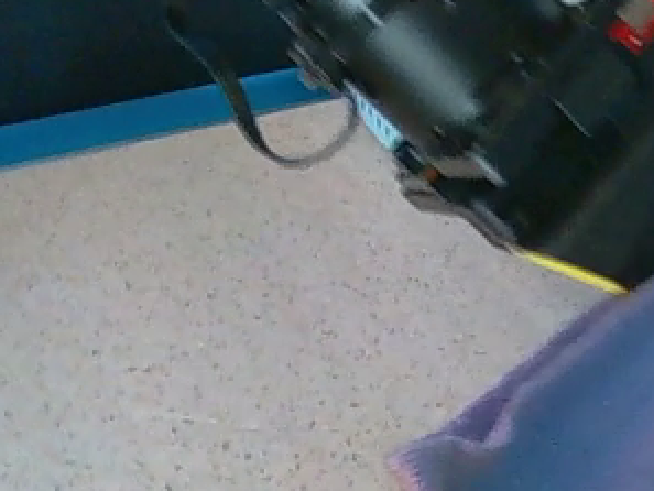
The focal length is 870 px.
Q1. What's the depth to the spot at (445,313) in centimetres? Digits only.
A1. 56

Q2. Along the viewing direction, how far away is the spot at (586,485) in centimetres? Digits only.
A2. 14

Q3. Does the spot at (234,459) lie beyond 20 cm of the camera? True or false?
A3. True.

